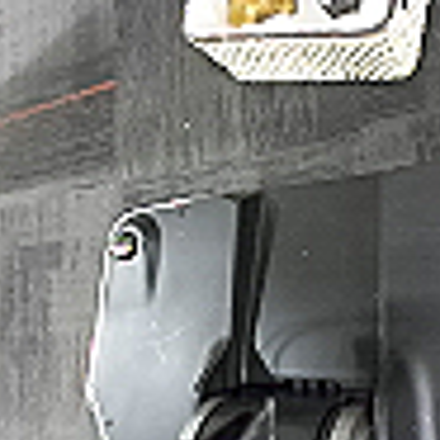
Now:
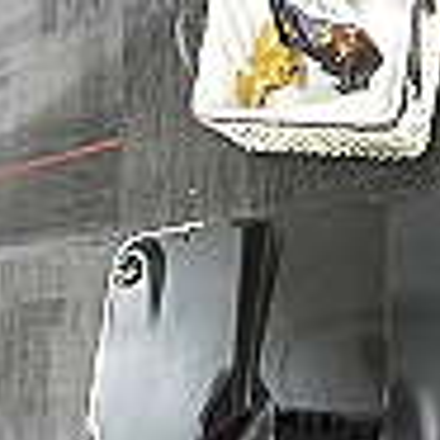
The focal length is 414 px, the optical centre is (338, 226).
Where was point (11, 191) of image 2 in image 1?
[7, 140]
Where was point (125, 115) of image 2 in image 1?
[118, 58]
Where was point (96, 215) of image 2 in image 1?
[92, 158]
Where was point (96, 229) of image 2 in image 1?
[92, 172]
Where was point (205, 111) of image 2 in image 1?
[196, 30]
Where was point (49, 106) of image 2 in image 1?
[43, 53]
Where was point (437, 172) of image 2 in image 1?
[427, 90]
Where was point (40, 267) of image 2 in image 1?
[38, 212]
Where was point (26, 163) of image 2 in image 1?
[20, 111]
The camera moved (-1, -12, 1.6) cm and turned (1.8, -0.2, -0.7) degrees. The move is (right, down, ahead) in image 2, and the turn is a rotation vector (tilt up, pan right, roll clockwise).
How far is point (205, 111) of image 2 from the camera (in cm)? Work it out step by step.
Same point in image 1: (196, 30)
Lens distortion: small
Without the rotation = (196, 30) rotated by (-1.8, 0.2, 0.7) degrees = (202, 44)
Parallax in y = 44 - 111 = -67 px
Pixels from centre = 44 - 226 = -182 px
Depth = (focal length · move down - pixels from centre · move ahead) / parallax = (414 · (-12) - (-182) · 1.6) / (-67) = (-4968 - (-291.2)) / (-67) = -4676.8 / (-67) = 69.8 cm
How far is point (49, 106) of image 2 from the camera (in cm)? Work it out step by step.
Same point in image 1: (43, 53)
Lens distortion: small
Without the rotation = (43, 53) rotated by (-1.8, 0.2, 0.7) degrees = (51, 65)
Parallax in y = 65 - 106 = -41 px
Pixels from centre = 65 - 226 = -161 px
Depth = (focal length · move down - pixels from centre · move ahead) / parallax = (414 · (-12) - (-161) · 1.6) / (-41) = (-4968 - (-257.6)) / (-41) = -4710.4 / (-41) = 114.9 cm
